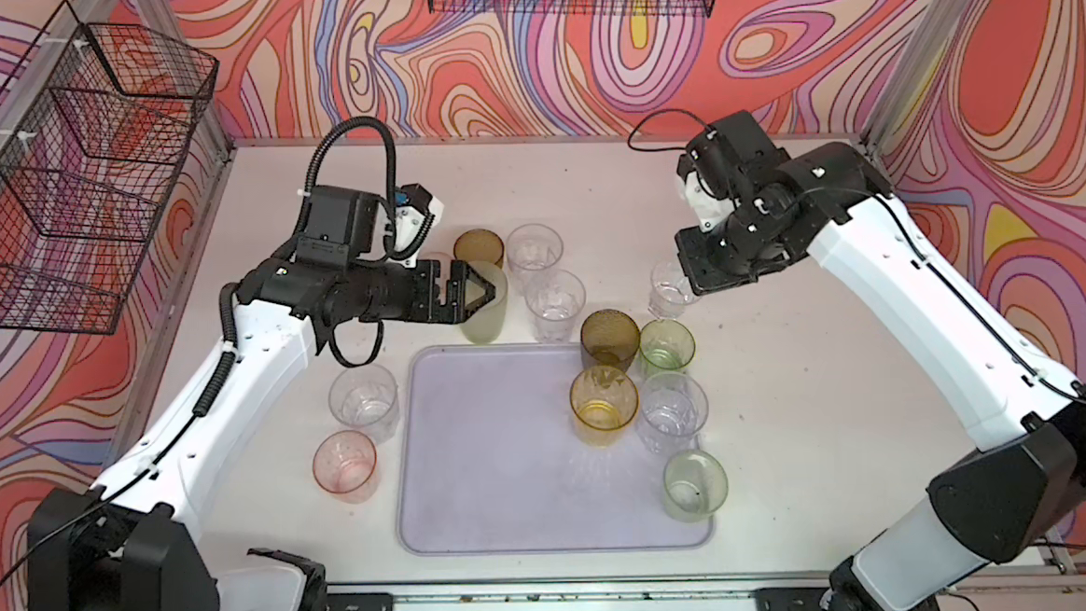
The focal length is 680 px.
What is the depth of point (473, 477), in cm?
85.5
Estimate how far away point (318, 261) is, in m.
0.628
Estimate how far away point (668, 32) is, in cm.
111.2
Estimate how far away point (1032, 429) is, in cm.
42.5
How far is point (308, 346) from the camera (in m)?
0.552
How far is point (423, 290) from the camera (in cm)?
70.4
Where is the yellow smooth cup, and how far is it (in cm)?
(603, 400), 91.6 cm
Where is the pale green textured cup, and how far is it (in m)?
(695, 481), 0.847 m
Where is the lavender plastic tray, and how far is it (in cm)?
(494, 458), 87.0 cm
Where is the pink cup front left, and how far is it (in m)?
(345, 464), 0.860 m
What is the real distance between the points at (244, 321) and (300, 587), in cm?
29.1
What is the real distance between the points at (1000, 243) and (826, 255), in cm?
58.7
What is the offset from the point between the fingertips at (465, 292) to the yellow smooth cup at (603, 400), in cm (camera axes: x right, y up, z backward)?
17.6, -15.9, -11.2
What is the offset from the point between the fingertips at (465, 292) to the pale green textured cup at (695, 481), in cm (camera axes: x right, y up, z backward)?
28.2, -24.0, -4.3
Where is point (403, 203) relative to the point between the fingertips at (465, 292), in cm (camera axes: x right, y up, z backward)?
-6.1, 10.4, 6.8
